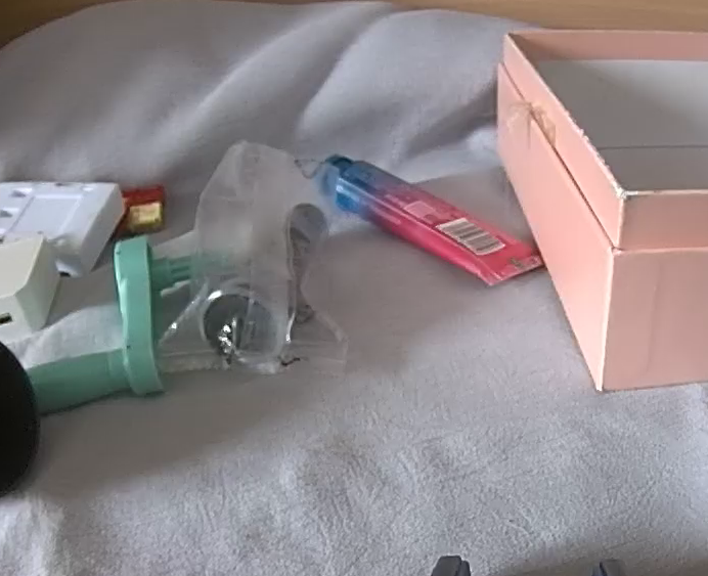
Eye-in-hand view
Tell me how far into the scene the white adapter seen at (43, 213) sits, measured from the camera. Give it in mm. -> 356
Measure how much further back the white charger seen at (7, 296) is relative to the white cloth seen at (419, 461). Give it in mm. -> 78
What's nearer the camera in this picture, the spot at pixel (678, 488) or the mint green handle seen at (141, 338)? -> spot at pixel (678, 488)
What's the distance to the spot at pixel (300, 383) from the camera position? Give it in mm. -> 248
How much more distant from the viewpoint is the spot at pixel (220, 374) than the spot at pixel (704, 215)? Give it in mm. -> 61
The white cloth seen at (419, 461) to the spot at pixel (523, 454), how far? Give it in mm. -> 29
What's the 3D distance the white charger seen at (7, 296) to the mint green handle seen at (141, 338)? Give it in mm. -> 78
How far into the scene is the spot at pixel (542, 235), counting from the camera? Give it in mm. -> 293
